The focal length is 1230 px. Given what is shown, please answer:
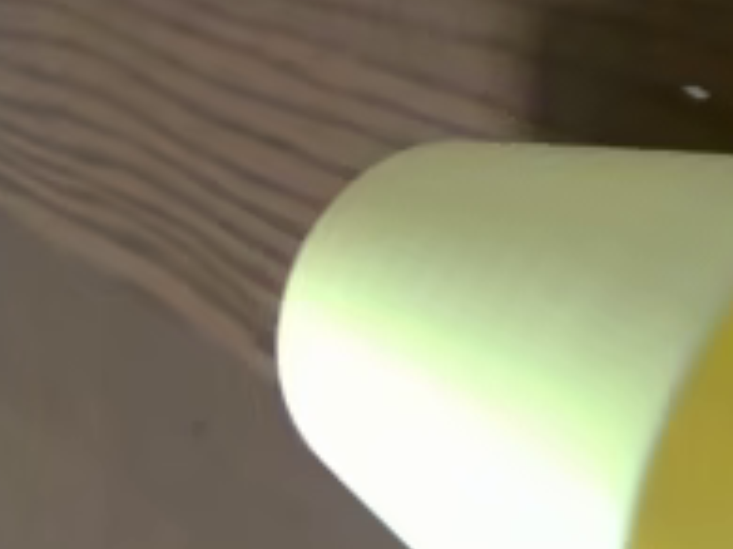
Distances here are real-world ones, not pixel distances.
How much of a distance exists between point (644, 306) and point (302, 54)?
155mm

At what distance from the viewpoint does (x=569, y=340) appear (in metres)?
0.129

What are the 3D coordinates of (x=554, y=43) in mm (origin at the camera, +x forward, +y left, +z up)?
(209, -33, 40)

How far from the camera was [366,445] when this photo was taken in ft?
0.523

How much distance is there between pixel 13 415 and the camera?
424 millimetres

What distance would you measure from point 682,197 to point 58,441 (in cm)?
30.2

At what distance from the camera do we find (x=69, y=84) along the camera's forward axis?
0.344 metres

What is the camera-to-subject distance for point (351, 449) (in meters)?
0.165

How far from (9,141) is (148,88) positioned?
0.084 meters

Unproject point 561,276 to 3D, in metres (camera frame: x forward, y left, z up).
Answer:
(0.135, -0.022, 0.000)

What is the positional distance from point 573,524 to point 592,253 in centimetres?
3.0

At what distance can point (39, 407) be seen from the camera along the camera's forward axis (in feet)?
1.335

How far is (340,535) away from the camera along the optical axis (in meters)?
0.292

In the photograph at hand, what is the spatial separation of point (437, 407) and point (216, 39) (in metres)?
0.165

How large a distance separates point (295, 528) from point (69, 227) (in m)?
0.115

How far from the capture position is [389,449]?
15.4 centimetres

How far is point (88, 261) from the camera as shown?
0.358 metres

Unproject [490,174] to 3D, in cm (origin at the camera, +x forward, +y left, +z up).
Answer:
(16.3, -1.7, 1.3)
